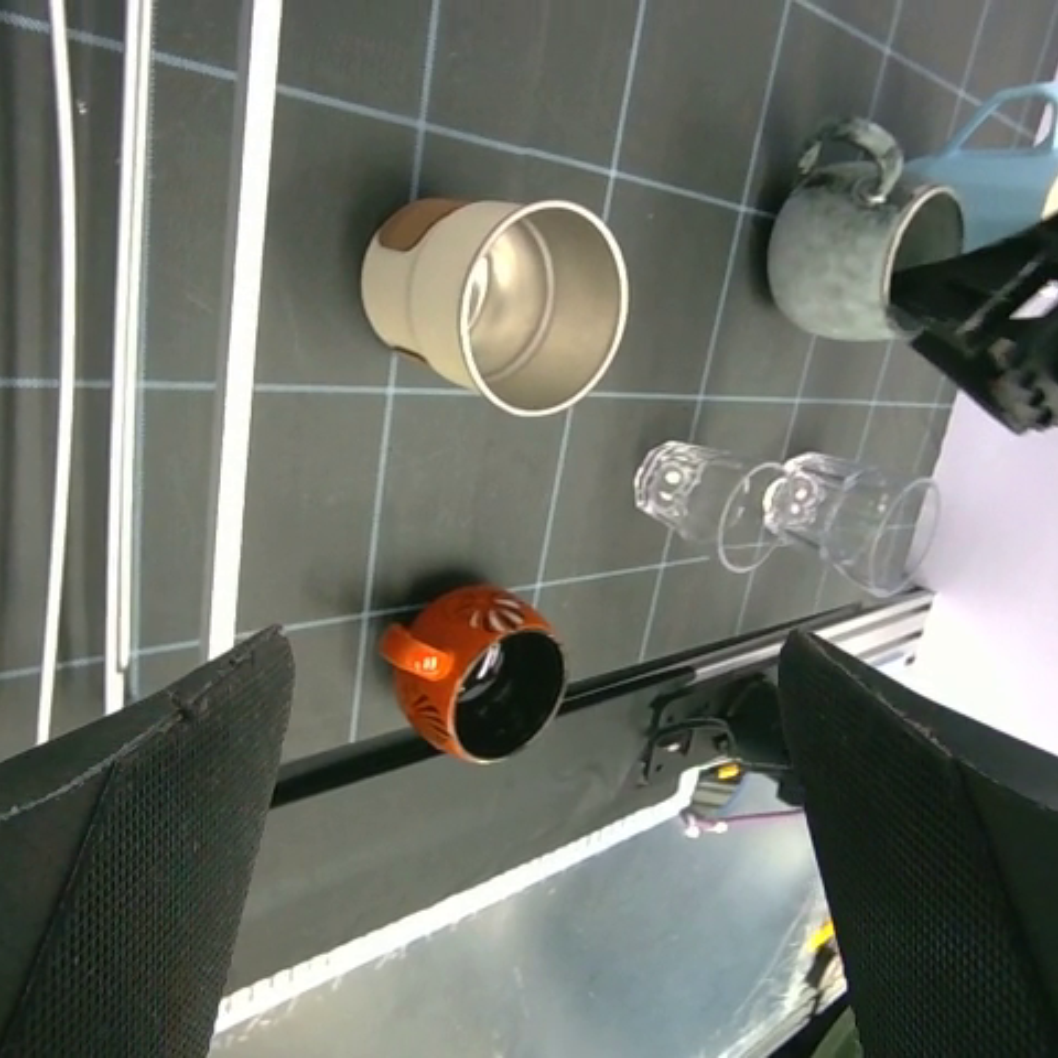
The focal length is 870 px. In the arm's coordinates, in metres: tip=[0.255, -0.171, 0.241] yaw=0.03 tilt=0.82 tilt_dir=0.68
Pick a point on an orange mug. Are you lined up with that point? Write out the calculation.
Orange mug: at (455, 655)
Where the gripper would land, going straight down: (225, 451)
Error right in the image: about 0.103 m
Error up in the image: about -0.130 m
Image right, in the arm's axes = (cos(yaw), sin(yaw)) = (cos(0.03), sin(0.03)) = (1.000, 0.030)
Image up, in the arm's axes = (-sin(yaw), cos(yaw)) = (-0.030, 1.000)
Move = error right * image right + error up * image up = 0.103 * (1.000, 0.030) + (-0.130) * (-0.030, 1.000) = (0.107, -0.127) m
Goal = tip + move = (0.255, -0.171) + (0.107, -0.127) = (0.362, -0.298) m
Length of the move = sqrt(0.107^2 + (-0.127)^2) = 0.166 m
Lined up (within 0.02 m)? 0.166 >= 0.02, so no
